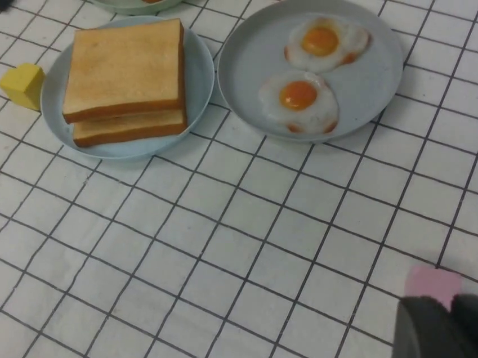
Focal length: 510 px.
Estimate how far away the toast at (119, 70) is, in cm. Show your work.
Real size ≈ 11.9 cm
Opposite edges: (68, 77), (183, 63)
Apparent size = √((183 − 68)² + (77 − 63)²) = 116 px
Depth = focal length × real size ÷ apparent size = 510 × 11.9 ÷ 116 = 52.3 cm
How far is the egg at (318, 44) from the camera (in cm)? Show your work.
Real size ≈ 7.9 cm
Opposite edges: (289, 37), (361, 54)
Apparent size = √((361 − 289)² + (54 − 37)²) = 74 px
Depth = focal length × real size ÷ apparent size = 510 × 7.9 ÷ 74 = 54.4 cm
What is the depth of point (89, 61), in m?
0.531
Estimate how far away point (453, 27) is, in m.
0.542
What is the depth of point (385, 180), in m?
0.476
